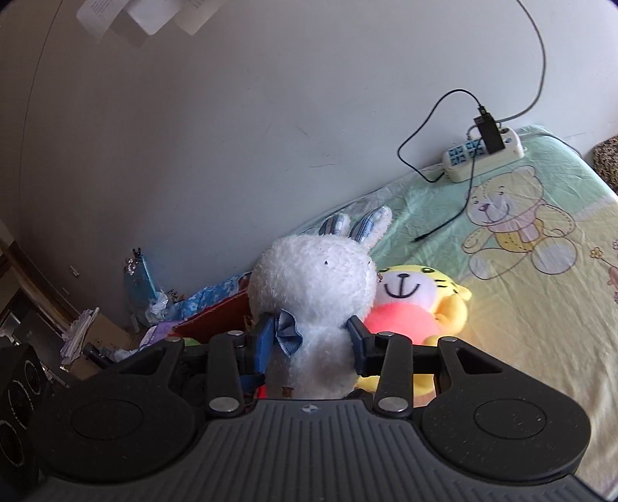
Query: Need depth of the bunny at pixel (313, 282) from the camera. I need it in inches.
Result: about 4.8 inches
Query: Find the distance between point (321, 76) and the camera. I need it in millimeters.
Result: about 511 millimeters
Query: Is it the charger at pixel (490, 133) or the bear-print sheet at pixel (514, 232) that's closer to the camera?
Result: the bear-print sheet
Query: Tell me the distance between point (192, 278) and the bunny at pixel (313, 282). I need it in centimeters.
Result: about 100.5 centimeters
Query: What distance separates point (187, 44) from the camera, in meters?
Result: about 0.492 meters
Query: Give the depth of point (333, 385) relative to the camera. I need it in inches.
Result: about 4.5 inches
